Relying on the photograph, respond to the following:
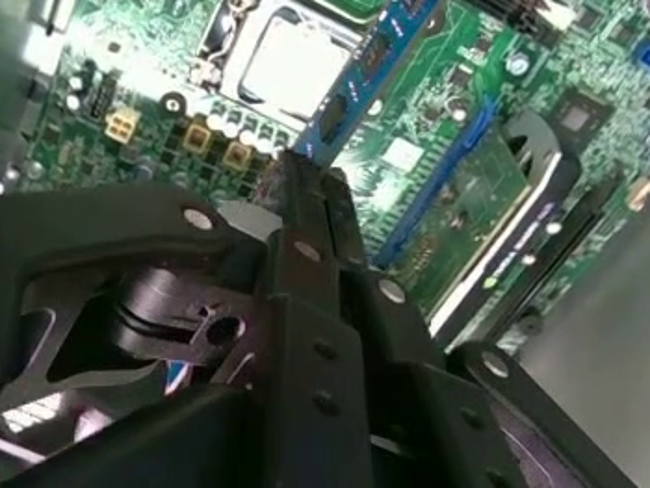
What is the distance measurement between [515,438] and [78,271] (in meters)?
0.07

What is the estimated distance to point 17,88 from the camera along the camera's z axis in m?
0.28

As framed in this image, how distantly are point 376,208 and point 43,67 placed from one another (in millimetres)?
154

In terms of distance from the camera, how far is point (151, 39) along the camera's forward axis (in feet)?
0.94

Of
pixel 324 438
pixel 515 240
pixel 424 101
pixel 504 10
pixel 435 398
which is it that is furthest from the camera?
pixel 424 101

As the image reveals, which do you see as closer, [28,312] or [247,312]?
[28,312]

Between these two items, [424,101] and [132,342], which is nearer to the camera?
[132,342]

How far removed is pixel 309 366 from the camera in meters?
0.09

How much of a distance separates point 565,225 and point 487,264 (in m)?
0.08

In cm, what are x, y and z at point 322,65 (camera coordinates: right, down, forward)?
(-0.1, -6.9, 28.8)

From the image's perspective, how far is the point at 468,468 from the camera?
0.09m

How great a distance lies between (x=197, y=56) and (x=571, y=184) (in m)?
0.15

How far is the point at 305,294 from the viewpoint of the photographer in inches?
4.45

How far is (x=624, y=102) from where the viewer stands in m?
0.30

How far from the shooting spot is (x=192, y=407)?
8.4cm

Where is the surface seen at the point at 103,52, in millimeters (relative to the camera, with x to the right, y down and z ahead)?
(-90, -78, 291)

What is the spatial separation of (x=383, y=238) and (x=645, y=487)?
140 millimetres

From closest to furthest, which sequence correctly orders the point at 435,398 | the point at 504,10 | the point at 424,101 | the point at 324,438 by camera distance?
the point at 324,438
the point at 435,398
the point at 504,10
the point at 424,101

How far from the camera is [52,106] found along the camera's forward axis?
0.30 m

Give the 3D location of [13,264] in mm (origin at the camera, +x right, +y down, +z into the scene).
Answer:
(-37, 2, 85)

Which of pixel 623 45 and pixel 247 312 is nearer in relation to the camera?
pixel 247 312

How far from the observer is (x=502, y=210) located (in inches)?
9.77

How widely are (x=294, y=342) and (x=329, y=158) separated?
91mm
